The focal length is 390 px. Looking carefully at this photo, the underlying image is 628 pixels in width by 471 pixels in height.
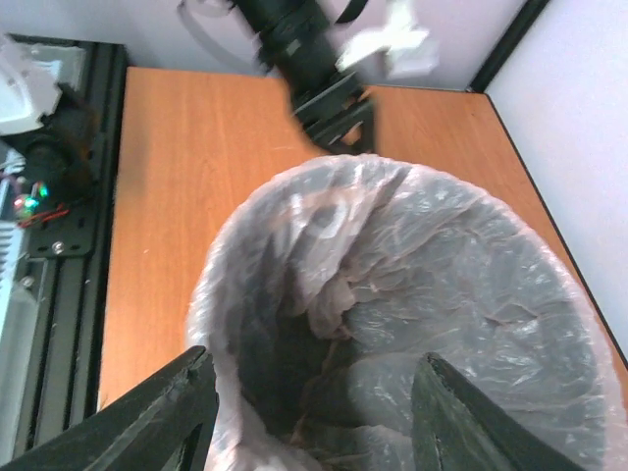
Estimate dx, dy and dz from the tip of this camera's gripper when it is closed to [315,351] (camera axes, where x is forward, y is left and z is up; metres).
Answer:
(0.296, 0.000, -0.088)

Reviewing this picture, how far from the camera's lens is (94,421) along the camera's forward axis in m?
0.058

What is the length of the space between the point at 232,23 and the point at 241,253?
587mm

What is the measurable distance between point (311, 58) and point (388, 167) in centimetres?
12.4

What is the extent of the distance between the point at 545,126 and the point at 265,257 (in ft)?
2.217

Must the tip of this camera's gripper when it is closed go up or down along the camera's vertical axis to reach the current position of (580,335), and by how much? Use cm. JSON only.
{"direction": "down", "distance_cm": 2.4}

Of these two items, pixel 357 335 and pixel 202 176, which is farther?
pixel 202 176

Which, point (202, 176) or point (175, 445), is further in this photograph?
point (202, 176)

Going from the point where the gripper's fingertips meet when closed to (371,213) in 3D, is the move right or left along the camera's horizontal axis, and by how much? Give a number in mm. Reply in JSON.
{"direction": "right", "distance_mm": 39}

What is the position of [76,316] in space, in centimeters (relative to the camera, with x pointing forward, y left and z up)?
(43.7, 27.3, -9.5)

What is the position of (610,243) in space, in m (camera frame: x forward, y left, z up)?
(0.597, -0.467, -0.016)

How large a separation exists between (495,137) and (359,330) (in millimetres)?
562

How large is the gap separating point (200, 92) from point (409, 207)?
1.659ft

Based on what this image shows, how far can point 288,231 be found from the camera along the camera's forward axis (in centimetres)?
26.0

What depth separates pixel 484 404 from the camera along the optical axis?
0.066 metres

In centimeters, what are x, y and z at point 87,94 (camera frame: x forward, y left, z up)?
(59.1, 35.2, 21.6)

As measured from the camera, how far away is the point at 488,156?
71.9 cm

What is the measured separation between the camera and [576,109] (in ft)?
2.116

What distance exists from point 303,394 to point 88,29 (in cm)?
67.1

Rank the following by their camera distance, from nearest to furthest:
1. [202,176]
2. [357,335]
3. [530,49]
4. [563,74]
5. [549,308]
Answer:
[549,308] < [357,335] < [202,176] < [563,74] < [530,49]

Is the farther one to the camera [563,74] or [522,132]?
[522,132]

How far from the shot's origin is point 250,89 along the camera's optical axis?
2.200 ft

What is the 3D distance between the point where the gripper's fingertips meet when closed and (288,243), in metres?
0.174

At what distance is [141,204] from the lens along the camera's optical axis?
0.520 m

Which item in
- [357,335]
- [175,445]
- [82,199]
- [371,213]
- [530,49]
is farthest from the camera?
[530,49]

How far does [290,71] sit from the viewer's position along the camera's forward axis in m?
0.311

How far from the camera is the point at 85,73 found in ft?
2.009
